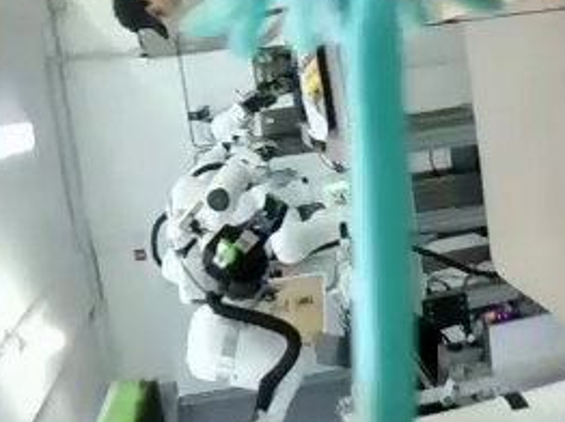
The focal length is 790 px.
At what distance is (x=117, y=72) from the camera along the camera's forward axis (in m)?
5.74

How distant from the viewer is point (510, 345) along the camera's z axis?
241.1 cm

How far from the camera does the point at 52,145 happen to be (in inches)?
210.99

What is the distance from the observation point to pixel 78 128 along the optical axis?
578.0 cm

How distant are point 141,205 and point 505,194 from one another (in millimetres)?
5143

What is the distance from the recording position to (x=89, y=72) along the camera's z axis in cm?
570.6

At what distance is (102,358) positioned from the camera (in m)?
6.06

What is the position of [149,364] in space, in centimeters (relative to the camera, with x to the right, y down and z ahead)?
(-107.3, 126.4, 625.6)

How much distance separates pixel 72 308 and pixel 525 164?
4.83m

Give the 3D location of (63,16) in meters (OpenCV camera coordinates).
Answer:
(-1.638, -1.448, 5.585)

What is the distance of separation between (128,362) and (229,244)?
5471 millimetres

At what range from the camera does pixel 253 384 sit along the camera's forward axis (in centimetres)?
111.8

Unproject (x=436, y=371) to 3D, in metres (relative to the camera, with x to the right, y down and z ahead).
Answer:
(0.508, 0.533, 2.524)

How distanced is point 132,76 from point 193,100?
0.49 m

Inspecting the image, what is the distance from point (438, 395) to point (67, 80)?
4.21 meters

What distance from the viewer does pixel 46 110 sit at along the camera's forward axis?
5.31 meters

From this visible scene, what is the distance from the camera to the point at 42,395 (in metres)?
4.33
